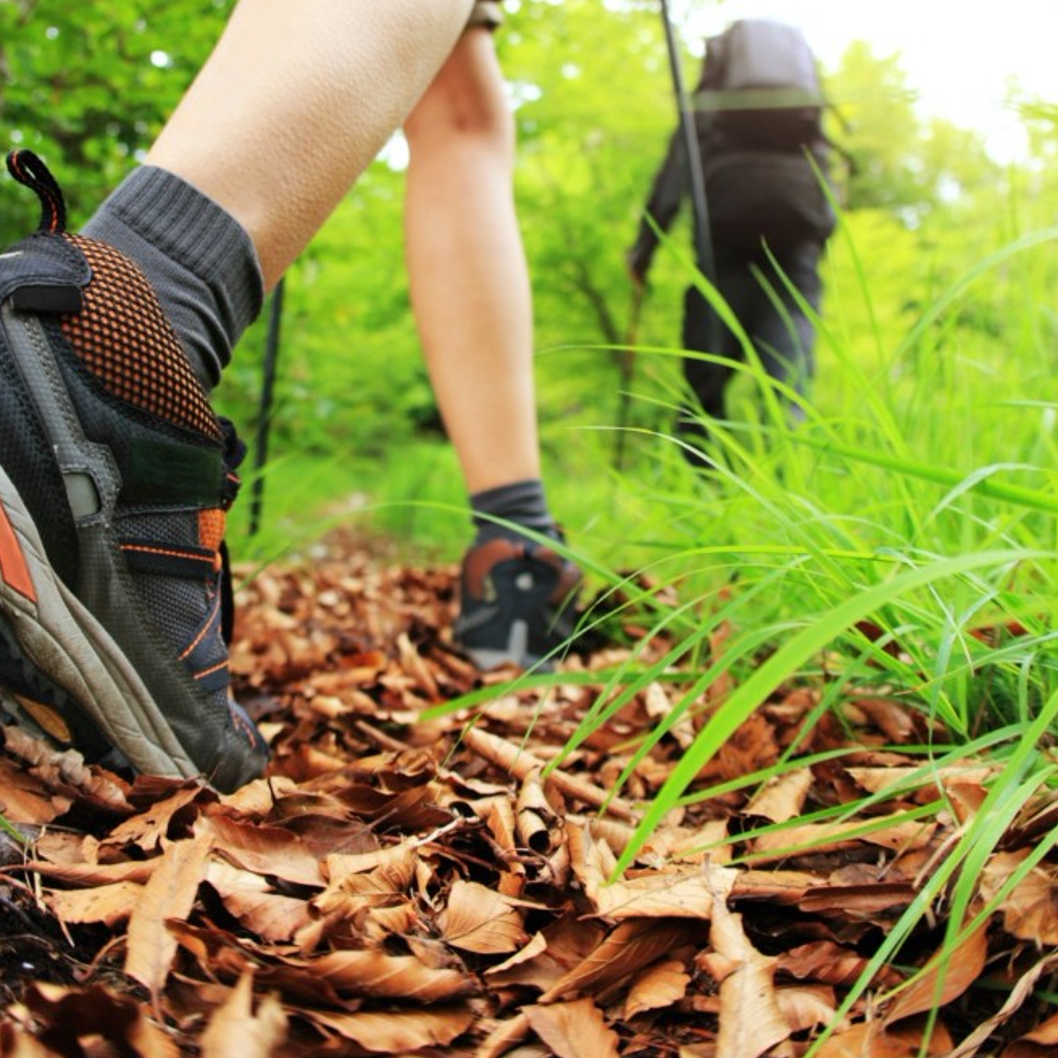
[request] Could you tell me how far apart the dark ankle sock at [186, 262] and the hiking shoe at [39, 507] really are in millimetres?
[reply] 129 millimeters
